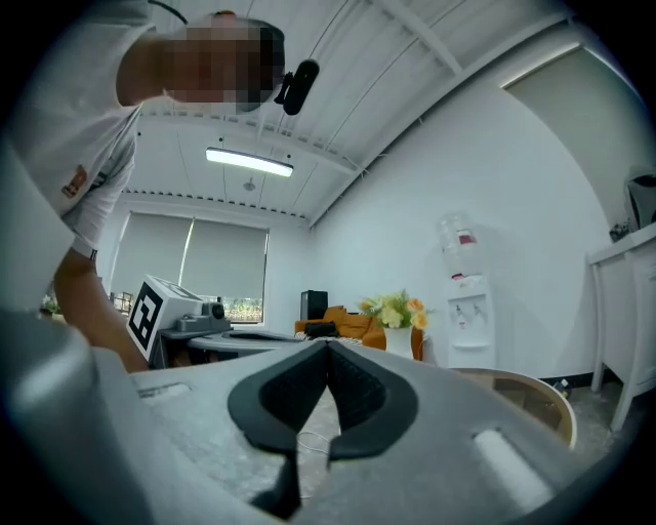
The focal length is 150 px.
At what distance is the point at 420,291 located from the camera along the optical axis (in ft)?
4.46

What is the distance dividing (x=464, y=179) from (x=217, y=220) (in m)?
4.16

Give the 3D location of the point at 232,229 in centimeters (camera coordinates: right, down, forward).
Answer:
(-221.8, -76.2, 313.1)

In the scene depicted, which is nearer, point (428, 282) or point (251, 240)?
point (428, 282)

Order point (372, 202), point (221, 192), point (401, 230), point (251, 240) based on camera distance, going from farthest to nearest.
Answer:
point (251, 240), point (221, 192), point (372, 202), point (401, 230)

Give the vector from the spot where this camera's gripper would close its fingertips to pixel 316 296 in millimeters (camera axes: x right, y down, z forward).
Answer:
(-250, 587, 2739)

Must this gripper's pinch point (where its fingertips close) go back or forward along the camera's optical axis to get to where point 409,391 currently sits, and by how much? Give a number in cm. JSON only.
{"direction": "back", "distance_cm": 5.9}

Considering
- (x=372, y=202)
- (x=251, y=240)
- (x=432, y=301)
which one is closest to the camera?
(x=432, y=301)

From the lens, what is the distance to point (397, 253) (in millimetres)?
1663

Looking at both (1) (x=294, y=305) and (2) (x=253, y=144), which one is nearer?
(2) (x=253, y=144)

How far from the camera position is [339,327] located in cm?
197.1

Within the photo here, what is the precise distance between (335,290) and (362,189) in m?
1.78

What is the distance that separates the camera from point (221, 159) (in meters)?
1.55

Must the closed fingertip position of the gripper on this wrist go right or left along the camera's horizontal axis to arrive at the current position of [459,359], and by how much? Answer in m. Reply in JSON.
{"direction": "right", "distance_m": 0.820}

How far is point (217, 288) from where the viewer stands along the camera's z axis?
2.75 meters

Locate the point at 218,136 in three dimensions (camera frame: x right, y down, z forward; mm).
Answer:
(-1581, -1794, 1550)

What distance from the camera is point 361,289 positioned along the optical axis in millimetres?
2124

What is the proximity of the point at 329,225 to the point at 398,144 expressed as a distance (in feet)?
6.38

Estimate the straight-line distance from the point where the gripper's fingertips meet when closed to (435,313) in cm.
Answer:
149.6

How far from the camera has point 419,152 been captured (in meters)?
1.43

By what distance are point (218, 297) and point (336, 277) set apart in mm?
2425

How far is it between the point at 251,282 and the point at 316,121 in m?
3.11

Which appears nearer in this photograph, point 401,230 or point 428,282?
point 428,282

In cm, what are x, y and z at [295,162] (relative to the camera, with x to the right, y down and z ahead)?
(-55.8, -163.7, 223.8)

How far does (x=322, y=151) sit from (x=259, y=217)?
6.787 feet

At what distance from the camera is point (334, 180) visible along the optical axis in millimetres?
2683

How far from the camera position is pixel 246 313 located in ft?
9.56
